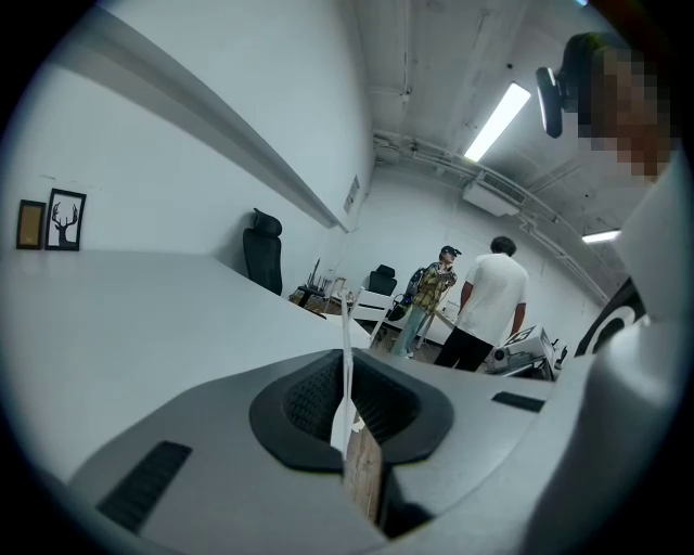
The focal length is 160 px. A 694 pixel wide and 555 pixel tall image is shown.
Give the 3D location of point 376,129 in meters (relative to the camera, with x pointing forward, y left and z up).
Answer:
(1.867, -0.449, 2.078)

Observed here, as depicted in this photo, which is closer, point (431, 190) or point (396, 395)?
point (396, 395)

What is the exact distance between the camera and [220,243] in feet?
2.696

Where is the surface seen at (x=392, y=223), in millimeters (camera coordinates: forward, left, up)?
(2756, -820, 896)

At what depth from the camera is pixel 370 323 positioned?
2606 mm

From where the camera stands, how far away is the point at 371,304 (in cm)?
113.4

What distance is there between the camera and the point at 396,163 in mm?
2531

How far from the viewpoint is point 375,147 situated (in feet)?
7.476

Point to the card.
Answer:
(345, 324)

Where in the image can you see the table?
(130, 315)

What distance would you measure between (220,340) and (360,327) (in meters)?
1.219

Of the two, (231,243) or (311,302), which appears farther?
(311,302)

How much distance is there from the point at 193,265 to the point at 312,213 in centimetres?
131.3

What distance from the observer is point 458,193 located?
2.486m

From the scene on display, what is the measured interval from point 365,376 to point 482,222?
356.9 cm

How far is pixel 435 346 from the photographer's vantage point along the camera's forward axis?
8.536ft

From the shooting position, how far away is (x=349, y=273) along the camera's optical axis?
9.580ft

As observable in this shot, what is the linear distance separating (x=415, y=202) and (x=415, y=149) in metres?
1.005

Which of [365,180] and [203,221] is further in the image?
[365,180]
